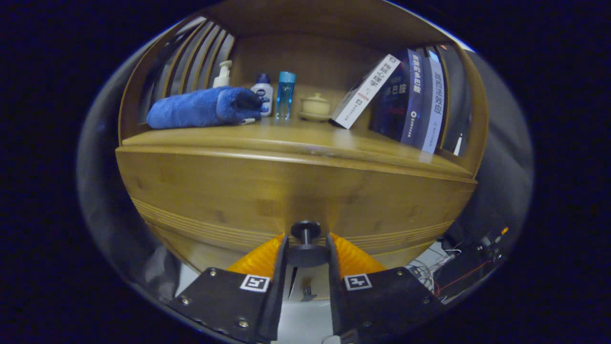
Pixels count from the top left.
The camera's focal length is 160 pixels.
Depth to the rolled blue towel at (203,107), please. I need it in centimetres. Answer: The rolled blue towel at (203,107) has a depth from the camera of 13.3cm.
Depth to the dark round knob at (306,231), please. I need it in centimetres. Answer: The dark round knob at (306,231) has a depth from the camera of 13.2cm.
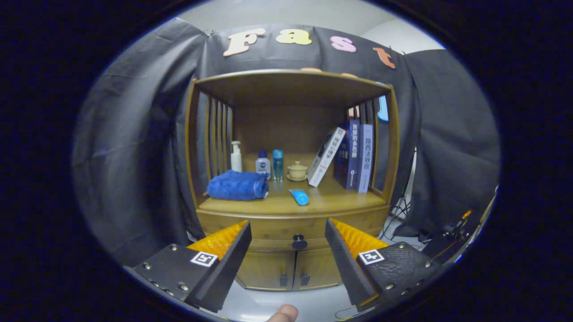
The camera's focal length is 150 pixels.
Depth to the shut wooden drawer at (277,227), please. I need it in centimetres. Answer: The shut wooden drawer at (277,227) has a depth from the camera of 32.2cm.
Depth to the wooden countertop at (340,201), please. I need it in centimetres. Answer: The wooden countertop at (340,201) has a depth from the camera of 38.8cm.
